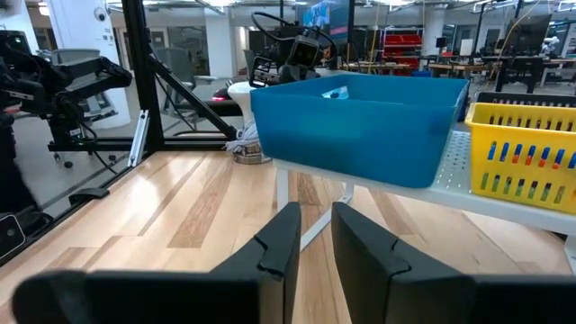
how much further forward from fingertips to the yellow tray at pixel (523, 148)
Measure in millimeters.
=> 89 millimeters
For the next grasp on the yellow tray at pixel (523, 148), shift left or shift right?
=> right
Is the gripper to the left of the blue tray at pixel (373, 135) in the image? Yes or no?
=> yes
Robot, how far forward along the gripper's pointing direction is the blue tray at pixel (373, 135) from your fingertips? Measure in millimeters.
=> 133 millimeters
